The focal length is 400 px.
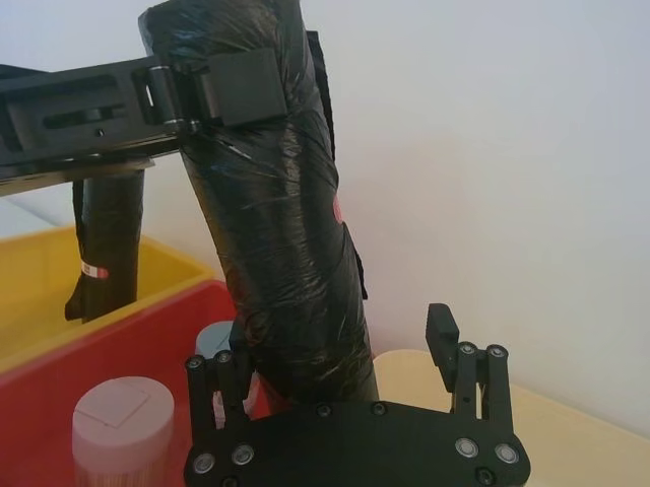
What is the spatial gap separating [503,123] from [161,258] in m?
0.346

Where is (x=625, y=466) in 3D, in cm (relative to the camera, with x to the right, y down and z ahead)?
(20.9, 15.7, 27.8)

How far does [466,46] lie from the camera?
0.923ft

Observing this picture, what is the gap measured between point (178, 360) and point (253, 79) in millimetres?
317

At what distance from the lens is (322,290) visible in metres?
0.149

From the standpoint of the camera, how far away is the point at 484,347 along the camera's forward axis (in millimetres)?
332

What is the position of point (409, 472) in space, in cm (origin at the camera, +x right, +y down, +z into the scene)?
(2.0, 5.6, 9.7)

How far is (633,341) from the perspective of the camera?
0.282 meters

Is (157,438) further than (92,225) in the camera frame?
No

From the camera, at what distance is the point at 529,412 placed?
29.9 centimetres

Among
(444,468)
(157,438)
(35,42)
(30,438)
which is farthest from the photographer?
(35,42)

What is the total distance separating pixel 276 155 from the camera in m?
0.119

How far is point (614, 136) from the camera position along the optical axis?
0.836 feet

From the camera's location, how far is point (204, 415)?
0.128m

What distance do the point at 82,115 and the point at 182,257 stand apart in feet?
1.095

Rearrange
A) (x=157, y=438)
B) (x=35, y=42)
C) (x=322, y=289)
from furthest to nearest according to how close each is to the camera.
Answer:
(x=35, y=42), (x=157, y=438), (x=322, y=289)

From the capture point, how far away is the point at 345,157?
13.62 inches

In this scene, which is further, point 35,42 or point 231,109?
point 35,42

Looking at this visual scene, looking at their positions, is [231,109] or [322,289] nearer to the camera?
[231,109]

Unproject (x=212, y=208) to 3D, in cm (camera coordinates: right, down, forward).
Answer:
(-3.6, -1.1, 12.7)

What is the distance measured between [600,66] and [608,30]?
2.0 cm

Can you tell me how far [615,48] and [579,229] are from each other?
0.382 ft

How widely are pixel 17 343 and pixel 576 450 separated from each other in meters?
0.467
